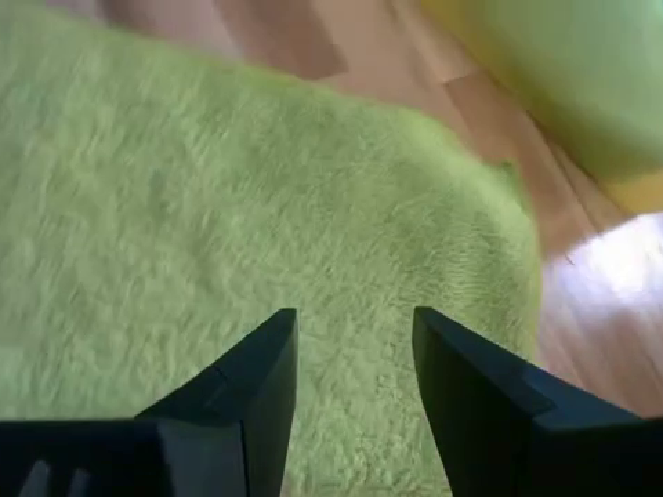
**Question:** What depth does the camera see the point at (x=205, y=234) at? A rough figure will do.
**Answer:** 16 centimeters

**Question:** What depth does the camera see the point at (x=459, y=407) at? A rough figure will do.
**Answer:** 8 centimeters

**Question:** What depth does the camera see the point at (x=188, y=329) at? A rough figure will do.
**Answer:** 15 centimeters

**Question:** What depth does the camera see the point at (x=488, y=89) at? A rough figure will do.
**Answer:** 23 centimeters

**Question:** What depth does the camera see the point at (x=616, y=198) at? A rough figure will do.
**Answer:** 24 centimeters

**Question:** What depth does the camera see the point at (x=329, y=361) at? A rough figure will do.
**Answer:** 16 centimeters

